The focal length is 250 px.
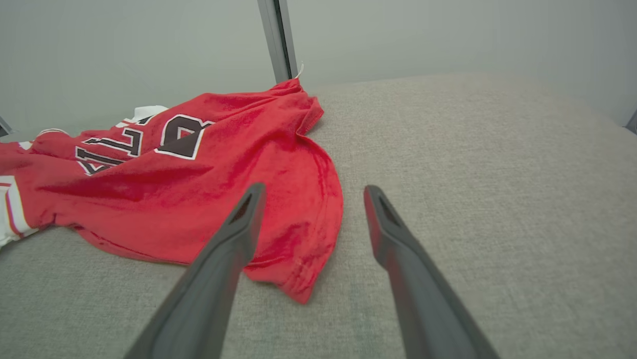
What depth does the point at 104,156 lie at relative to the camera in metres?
0.234

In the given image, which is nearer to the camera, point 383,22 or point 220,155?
point 220,155

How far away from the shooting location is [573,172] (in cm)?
19.3

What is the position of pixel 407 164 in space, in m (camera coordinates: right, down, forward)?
(0.077, -0.013, 0.217)

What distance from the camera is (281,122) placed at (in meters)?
0.230

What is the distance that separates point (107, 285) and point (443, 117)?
1.088 ft

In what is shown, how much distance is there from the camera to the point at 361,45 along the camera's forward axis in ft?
2.005

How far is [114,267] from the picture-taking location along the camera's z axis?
0.576 feet

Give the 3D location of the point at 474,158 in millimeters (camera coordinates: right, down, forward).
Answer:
(136, -19, 216)

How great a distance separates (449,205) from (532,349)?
0.092m

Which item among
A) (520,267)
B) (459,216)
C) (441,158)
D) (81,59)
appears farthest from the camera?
(81,59)

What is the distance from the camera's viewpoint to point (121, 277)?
0.169 metres

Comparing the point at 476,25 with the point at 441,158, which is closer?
the point at 441,158

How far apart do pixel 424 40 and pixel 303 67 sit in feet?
0.994

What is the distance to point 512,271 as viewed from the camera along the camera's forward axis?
144mm

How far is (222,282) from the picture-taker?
0.066 m

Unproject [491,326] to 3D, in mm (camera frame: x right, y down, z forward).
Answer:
(91, 77, 127)

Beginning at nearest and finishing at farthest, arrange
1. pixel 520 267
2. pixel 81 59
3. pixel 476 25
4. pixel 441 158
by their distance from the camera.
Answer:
pixel 520 267 < pixel 441 158 < pixel 476 25 < pixel 81 59

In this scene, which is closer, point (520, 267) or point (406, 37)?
point (520, 267)

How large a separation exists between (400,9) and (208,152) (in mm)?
568

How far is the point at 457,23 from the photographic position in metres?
0.565

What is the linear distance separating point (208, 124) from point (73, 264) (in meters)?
0.155

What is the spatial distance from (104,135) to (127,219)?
0.119m
